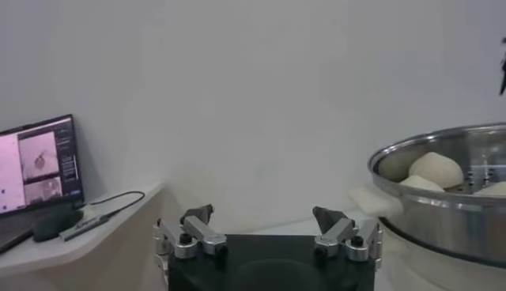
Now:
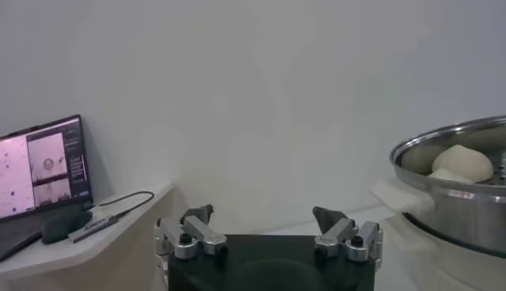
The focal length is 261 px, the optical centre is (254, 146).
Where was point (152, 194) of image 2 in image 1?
[142, 194]
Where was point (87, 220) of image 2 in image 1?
[78, 218]
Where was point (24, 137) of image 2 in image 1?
[15, 135]
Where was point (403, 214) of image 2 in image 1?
[379, 218]
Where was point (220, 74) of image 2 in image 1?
[212, 78]
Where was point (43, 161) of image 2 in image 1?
[34, 160]
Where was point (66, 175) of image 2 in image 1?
[58, 174]
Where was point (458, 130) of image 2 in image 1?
[431, 139]
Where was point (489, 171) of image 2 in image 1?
[459, 178]
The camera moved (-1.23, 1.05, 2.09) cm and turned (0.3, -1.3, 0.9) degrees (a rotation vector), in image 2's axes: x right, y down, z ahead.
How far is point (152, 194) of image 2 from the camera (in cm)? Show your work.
Match in image 1: (142, 194)
Lens distortion: small
Without the rotation = (142, 194) rotated by (-0.3, 1.3, -0.9) degrees = (150, 197)
Shift in y = 197 − 194 = 3 px, too small to triangulate
Depth ≈ 60.9 cm
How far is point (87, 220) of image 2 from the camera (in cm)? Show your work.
Match in image 1: (78, 218)
Lens distortion: small
Without the rotation = (78, 218) rotated by (-0.3, 1.3, -0.9) degrees = (87, 221)
Shift in y = 221 − 220 = 1 px, too small to triangulate
Depth ≈ 53.2 cm
